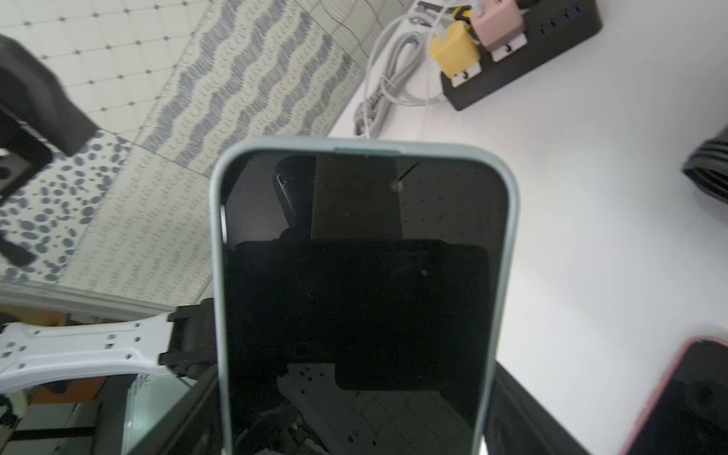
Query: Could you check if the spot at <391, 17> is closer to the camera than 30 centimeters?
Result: Nope.
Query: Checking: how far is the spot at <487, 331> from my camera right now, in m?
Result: Around 0.086 meters.
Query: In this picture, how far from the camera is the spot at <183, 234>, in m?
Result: Around 0.659 meters.
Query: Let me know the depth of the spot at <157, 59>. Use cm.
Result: Around 47.6 centimeters.
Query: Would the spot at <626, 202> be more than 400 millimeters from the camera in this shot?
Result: Nope.
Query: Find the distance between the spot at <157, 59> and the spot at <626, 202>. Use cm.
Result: Around 63.2 centimeters.
